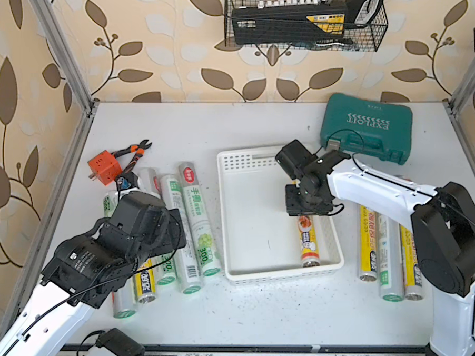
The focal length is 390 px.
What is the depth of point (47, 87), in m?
1.060
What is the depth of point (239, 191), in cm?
102.0
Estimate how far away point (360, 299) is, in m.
0.856
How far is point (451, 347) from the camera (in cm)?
62.2
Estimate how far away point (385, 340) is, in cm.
80.6
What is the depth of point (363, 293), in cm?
87.0
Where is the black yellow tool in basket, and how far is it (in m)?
(321, 18), 0.824 m
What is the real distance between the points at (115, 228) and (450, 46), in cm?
101.8
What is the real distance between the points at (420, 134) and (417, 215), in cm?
71.5
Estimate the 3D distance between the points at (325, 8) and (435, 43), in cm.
45.4
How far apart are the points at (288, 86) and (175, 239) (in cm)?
68.9
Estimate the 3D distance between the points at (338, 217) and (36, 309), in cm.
71.5
